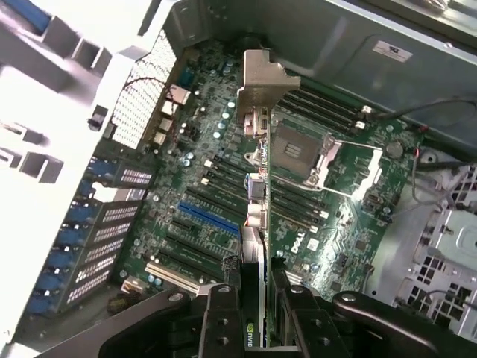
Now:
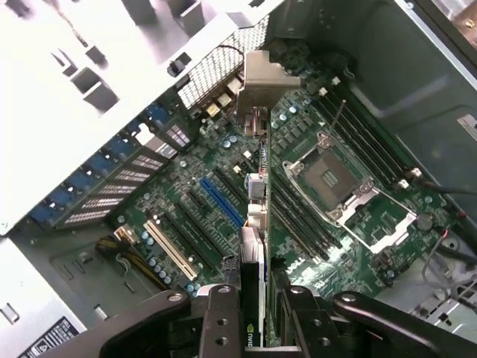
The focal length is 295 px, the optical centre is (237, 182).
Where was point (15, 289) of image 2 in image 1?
out of view
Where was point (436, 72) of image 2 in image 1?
[334, 17]
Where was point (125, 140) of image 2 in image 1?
[86, 205]
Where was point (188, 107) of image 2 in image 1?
[134, 146]
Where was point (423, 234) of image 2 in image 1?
[399, 161]
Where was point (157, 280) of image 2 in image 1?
hidden
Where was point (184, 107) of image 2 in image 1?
[130, 149]
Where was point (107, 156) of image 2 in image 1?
[76, 227]
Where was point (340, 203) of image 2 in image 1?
[312, 168]
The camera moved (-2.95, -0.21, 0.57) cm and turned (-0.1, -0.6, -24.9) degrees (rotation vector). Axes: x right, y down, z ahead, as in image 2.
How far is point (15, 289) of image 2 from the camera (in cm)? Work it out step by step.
In image 1: out of view, so can't triangulate
Estimated depth ≈ 20.9 cm
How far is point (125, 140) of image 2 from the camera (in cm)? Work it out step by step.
In image 1: (86, 205)
Lens distortion: small
Corrected for the turn = (86, 205) rotated by (0.1, 0.6, 24.9) degrees = (94, 140)
Parallax in x = 94 - 125 = -31 px
Pixels from centre = 94 - 237 = -143 px
Depth = (focal length × move right - pixels from centre × move ahead) / parallax = (295 × (-2.95) - (-143) × 0.57) / (-31) = (-870.25 - (-81.51)) / (-31) = -788.74 / (-31) = 25.4 cm
